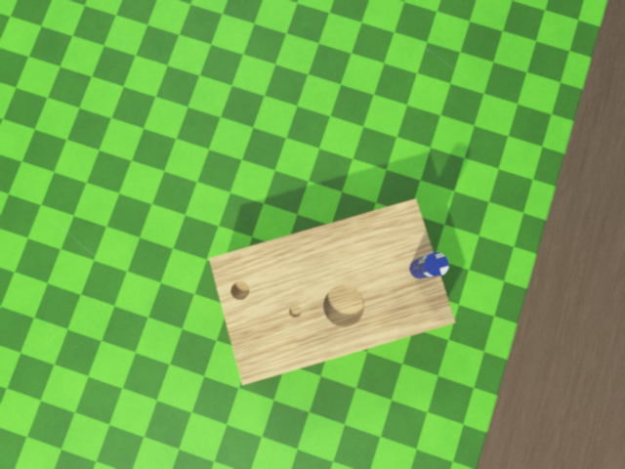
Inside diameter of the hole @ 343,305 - 3 centimeters
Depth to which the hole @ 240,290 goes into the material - 1 centimeter
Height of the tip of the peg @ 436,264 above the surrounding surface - 6 centimeters
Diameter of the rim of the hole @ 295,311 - 1 centimeter
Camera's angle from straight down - 7°
